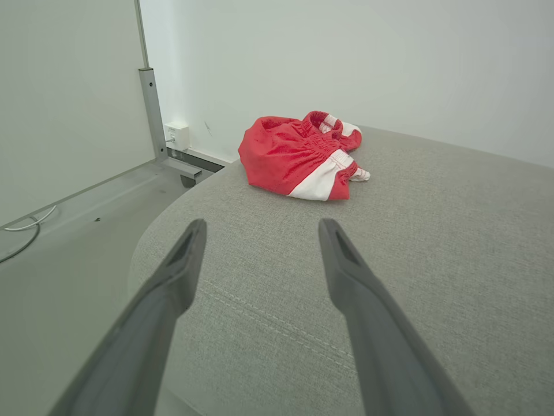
From the camera's viewpoint, is point column 503, row 263 closer in than point column 431, row 171? Answer: yes
What is the depth value of point column 445, row 31? Answer: 598 mm
Looking at this photo, what's the depth of the garment seen at column 302, row 156? Answer: 324 mm
